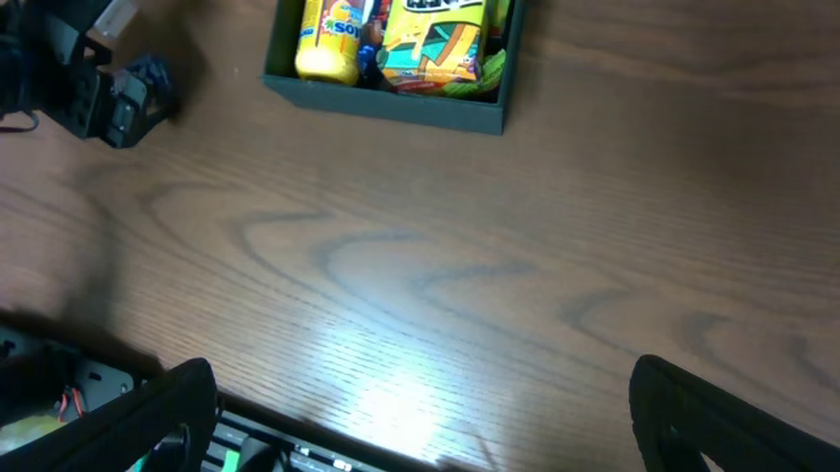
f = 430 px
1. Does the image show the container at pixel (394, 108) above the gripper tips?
Yes.
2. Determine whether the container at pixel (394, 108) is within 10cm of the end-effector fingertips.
No.
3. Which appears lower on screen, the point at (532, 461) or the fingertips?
The point at (532, 461).
